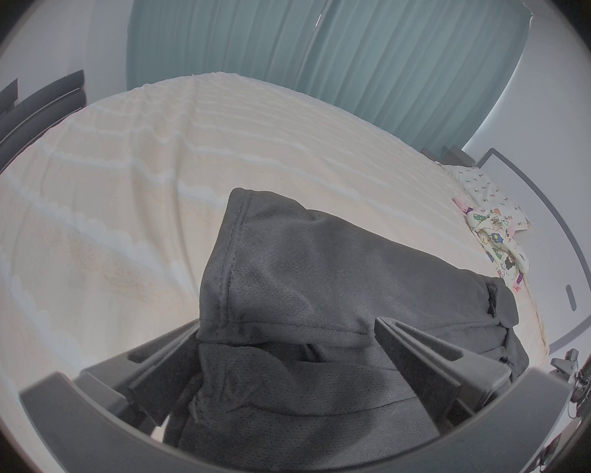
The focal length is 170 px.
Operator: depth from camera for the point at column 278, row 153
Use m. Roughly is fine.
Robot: about 0.21 m
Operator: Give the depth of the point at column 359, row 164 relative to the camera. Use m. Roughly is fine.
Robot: about 0.29 m
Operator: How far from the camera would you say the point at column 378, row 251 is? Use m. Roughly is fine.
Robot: about 0.14 m
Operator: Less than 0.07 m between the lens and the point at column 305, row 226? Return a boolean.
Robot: false
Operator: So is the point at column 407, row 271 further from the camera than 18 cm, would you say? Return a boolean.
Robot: false
